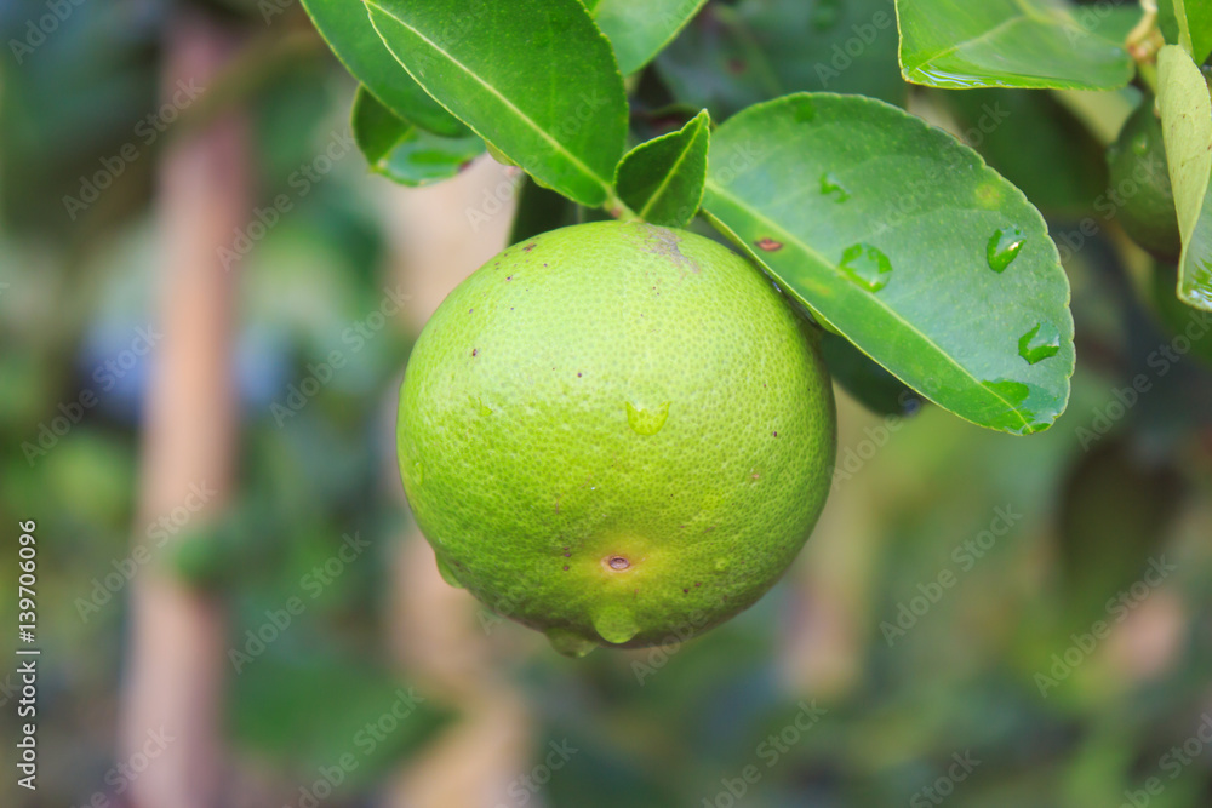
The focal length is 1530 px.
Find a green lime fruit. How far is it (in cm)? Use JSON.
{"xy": [617, 433], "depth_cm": 16.0}
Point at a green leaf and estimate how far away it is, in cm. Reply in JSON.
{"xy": [903, 250], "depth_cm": 17.4}
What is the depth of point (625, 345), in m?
0.162
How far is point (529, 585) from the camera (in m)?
0.170
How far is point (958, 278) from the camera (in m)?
0.171
